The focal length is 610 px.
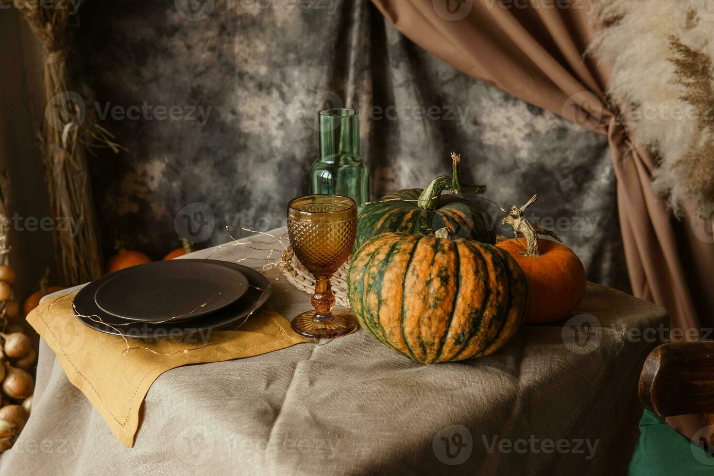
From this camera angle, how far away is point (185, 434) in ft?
2.62

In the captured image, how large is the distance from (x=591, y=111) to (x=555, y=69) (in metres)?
0.15

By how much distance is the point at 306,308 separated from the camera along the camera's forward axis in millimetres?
1087

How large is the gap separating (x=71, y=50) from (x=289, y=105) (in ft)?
2.72

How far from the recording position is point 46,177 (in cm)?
216

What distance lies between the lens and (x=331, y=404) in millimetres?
790

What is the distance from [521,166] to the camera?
1891mm

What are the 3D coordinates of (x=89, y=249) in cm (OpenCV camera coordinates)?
(-99, 4, 228)

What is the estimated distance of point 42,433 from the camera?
100 cm

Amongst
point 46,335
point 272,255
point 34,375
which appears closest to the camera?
point 46,335

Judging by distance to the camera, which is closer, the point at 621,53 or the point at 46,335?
the point at 46,335

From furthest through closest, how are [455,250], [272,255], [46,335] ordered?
[272,255] → [46,335] → [455,250]

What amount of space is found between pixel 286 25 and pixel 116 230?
1105 mm

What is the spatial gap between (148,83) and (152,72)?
1.8 inches

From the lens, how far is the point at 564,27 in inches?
63.6

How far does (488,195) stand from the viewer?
6.57 ft

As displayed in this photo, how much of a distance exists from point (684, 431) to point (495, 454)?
46.7 inches

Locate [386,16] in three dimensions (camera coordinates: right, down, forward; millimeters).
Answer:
(89, -670, 1857)

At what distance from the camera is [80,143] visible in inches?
86.0

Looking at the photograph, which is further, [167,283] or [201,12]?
[201,12]

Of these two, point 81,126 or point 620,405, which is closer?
point 620,405

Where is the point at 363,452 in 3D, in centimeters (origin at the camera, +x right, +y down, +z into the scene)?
(1, 25, 70)

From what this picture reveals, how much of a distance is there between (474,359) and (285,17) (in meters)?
1.57
